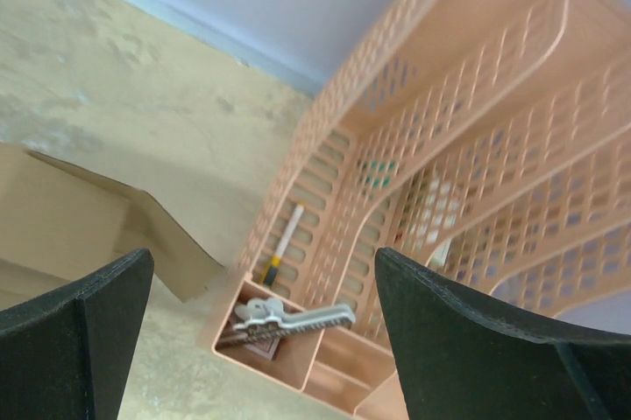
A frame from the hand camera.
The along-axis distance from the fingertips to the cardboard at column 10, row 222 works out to 28mm.
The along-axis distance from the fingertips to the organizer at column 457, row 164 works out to 229mm.
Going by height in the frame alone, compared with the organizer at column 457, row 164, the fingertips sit lower.
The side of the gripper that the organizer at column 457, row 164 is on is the right.
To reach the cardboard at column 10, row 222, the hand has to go left.
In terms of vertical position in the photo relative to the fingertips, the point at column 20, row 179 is further up.
